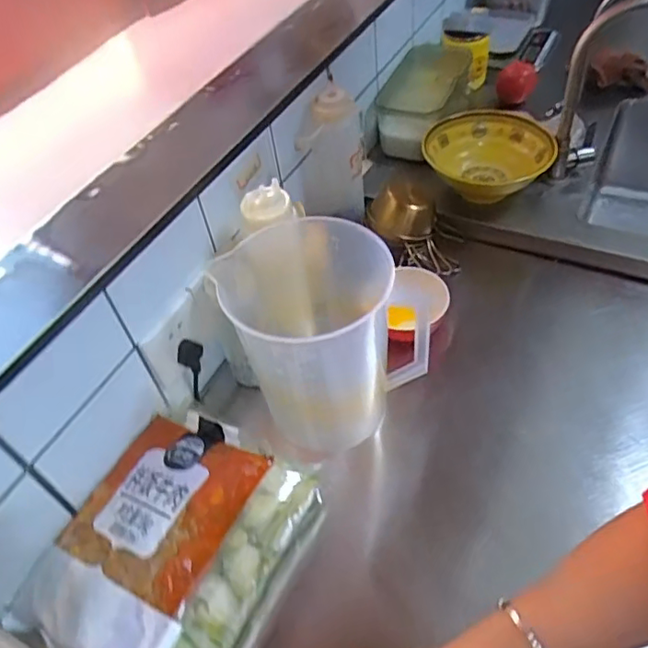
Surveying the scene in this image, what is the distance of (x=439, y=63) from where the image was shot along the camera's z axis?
100.4cm

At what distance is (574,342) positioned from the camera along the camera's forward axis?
73.4 cm

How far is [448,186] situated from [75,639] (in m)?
0.71

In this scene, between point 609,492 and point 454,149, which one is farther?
point 454,149

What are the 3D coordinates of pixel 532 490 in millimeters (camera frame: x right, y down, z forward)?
(221, 176, 619)

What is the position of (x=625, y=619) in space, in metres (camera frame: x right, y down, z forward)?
(0.201, 0.198, 0.390)

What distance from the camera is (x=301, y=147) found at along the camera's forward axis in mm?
729

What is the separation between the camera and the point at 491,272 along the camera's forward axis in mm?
830

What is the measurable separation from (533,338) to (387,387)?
220 mm

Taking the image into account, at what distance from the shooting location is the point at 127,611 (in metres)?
0.50

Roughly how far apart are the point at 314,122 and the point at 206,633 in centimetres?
57.1

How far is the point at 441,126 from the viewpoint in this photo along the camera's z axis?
35.36 inches

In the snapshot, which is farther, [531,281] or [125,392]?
[531,281]

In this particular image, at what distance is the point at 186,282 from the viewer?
763 millimetres

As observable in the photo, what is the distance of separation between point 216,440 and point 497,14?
0.96m

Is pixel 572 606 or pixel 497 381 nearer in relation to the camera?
pixel 572 606

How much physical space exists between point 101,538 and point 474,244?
61.3 centimetres

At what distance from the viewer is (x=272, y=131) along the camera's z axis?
72.3cm

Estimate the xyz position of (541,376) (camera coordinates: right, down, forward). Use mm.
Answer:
(265, 64, 711)

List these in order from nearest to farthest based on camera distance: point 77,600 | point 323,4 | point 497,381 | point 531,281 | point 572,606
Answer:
point 572,606, point 77,600, point 497,381, point 531,281, point 323,4

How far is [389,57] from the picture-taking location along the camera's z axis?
37.33 inches

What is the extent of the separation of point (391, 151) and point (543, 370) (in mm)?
445

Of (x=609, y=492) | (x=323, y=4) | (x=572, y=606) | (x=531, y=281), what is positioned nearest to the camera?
(x=572, y=606)
